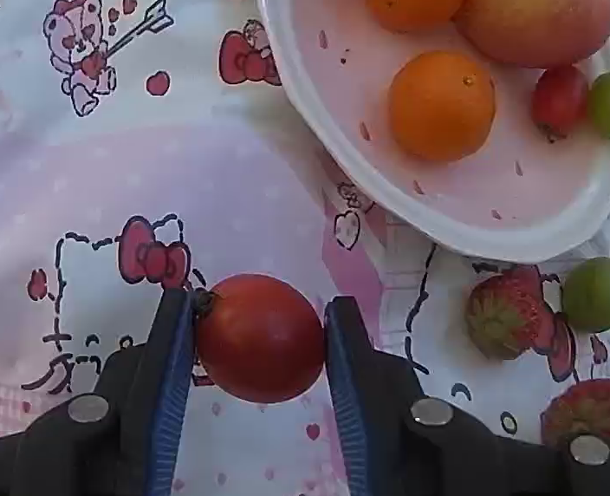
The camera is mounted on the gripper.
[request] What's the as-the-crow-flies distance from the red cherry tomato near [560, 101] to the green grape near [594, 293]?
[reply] 89 millimetres
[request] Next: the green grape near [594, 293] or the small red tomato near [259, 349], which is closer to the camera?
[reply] the small red tomato
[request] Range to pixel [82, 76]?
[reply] 173 millimetres
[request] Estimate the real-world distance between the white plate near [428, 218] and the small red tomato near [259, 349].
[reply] 91 millimetres
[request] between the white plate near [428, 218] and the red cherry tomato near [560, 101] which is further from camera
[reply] the red cherry tomato
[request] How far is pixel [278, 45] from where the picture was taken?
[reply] 172 millimetres
